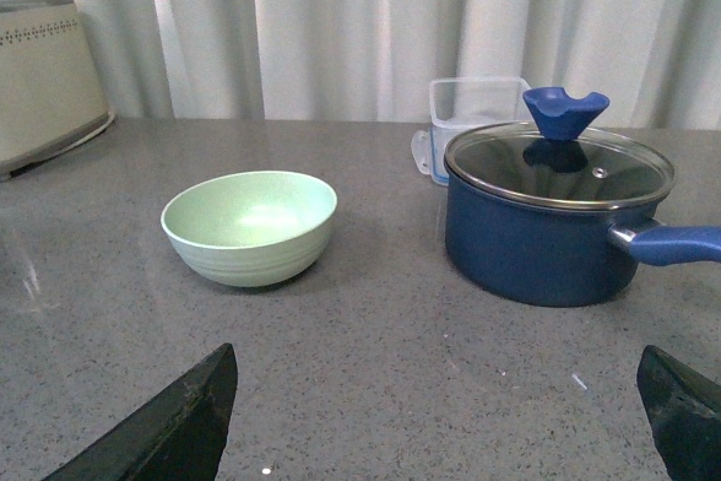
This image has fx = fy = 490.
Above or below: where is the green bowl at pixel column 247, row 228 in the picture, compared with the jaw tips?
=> above
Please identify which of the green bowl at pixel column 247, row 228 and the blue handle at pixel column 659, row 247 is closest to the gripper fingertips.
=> the blue handle
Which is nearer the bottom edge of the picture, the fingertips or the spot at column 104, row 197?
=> the fingertips
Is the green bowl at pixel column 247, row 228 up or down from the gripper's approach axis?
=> down
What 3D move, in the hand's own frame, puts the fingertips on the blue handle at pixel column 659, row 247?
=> right: 0.155 m, down: 0.077 m, forward: 0.179 m
